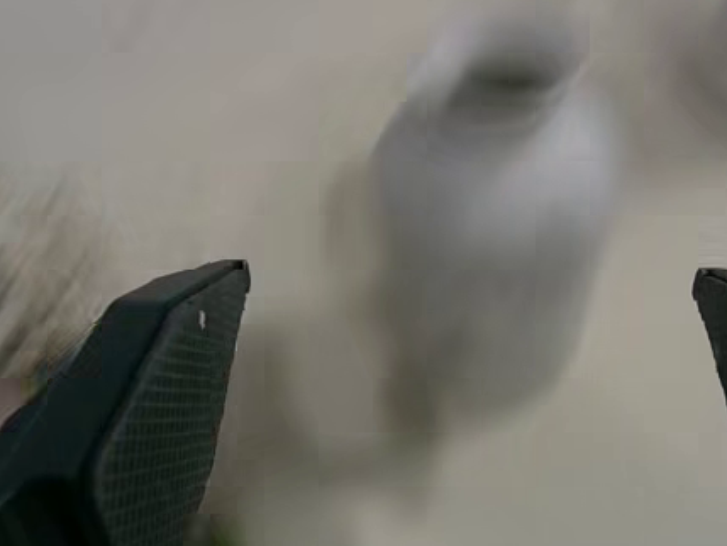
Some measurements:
[request] what's the real distance the point at [195, 314] to the point at [231, 289]
(Unit: cm)
[reply] 1.7 cm.
[request] how far the point at [207, 431] from the point at [407, 443]
(Unit: cm)
[reply] 17.0 cm.
[request] Find the depth of the point at [375, 526]. (Unit: cm)
[reply] 23.5 cm.
[request] How far away from the viewer does the point at [139, 533] sit (cm)?
[reply] 6.9 cm.
[request] How far does the point at [231, 289] lie from the point of view of this shot (cm)?
[reply] 9.9 cm.
[request] Give the depth of the point at [407, 443] relative to the camera. (Unit: cm)
[reply] 24.8 cm.
[request] What's the depth to the point at [207, 431] (cm)?
[reply] 8.8 cm.
